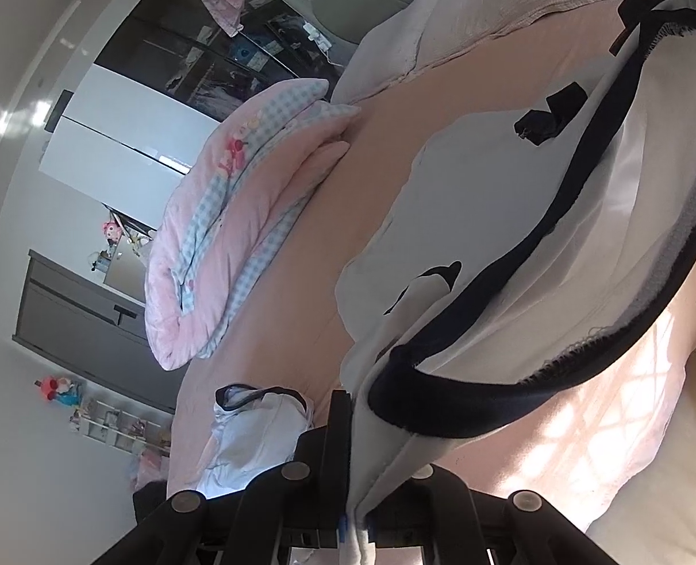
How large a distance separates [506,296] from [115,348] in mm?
3208

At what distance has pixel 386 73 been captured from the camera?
2.831 ft

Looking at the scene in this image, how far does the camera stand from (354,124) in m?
0.981

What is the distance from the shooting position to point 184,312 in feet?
3.204

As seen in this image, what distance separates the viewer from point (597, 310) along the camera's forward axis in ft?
0.221

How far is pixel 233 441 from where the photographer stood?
38.2 cm

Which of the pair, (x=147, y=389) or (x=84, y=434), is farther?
(x=147, y=389)

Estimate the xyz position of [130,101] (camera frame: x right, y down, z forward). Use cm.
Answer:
(-136.2, -116.6, 169.8)

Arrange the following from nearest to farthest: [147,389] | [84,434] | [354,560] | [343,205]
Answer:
1. [354,560]
2. [343,205]
3. [84,434]
4. [147,389]

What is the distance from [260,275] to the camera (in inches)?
41.39

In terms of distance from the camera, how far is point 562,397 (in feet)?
0.631

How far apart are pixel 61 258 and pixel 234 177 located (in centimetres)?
221.8

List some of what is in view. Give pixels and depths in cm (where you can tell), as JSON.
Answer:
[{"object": "pink bed", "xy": [301, 283], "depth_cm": 71.4}, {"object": "white garment", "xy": [479, 237]}, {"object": "rolled pink quilt", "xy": [238, 214], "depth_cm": 89.0}]

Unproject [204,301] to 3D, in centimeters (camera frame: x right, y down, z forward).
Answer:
(-41.1, 4.9, 95.2)

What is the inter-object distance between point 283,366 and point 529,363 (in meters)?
0.572

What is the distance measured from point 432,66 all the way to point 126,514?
9.317 ft

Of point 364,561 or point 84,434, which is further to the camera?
point 84,434

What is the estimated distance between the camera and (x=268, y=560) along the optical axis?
0.152ft
